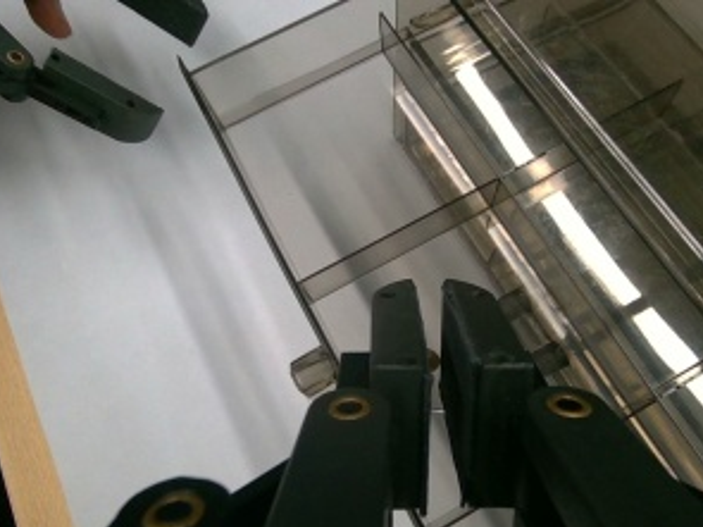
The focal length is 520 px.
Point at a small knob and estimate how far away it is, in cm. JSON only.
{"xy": [313, 368], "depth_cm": 13.0}
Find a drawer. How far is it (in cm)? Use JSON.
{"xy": [275, 156], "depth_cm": 25.4}
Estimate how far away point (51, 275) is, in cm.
23.4
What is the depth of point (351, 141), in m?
0.26
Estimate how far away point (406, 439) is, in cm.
8.0
